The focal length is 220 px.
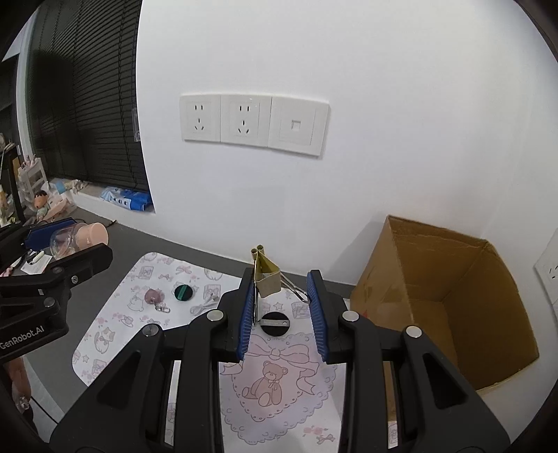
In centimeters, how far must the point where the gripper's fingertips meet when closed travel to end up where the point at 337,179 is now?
25.7

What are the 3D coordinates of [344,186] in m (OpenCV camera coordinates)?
(0.108, -0.058, 0.349)

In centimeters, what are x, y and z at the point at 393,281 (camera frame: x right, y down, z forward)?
(14.7, 7.8, 24.3)

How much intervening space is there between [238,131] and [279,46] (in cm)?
15.6

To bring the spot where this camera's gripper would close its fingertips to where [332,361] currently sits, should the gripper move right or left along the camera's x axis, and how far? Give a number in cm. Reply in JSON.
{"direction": "right", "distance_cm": 1.8}

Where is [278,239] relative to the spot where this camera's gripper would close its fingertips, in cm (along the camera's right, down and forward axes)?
(-0.4, 0.3, 32.0)

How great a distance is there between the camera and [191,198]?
0.439 meters

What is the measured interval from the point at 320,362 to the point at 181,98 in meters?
0.536

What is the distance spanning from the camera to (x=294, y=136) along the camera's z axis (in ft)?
1.031

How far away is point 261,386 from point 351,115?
0.455 metres

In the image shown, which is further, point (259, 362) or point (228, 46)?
point (259, 362)

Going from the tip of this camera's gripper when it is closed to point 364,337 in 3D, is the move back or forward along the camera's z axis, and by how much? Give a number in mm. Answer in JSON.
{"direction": "back", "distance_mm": 67}

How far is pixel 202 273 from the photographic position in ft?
1.550

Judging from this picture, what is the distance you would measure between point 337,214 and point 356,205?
40 mm

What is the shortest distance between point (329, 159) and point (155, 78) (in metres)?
0.362

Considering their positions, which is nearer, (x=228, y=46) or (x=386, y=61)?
(x=386, y=61)

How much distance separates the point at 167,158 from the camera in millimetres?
391

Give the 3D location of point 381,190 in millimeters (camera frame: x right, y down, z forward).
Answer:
(172, -51, 336)

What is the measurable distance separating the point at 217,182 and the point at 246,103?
165 millimetres

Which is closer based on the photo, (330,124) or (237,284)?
(330,124)

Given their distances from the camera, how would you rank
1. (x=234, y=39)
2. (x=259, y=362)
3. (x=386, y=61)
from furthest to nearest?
(x=259, y=362), (x=234, y=39), (x=386, y=61)

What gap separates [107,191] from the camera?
1.692 feet

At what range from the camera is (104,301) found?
353 millimetres

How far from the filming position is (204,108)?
31.4cm

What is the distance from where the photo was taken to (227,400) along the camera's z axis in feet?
0.831

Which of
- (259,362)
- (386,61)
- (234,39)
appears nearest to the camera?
(386,61)

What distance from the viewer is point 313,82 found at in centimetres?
26.3
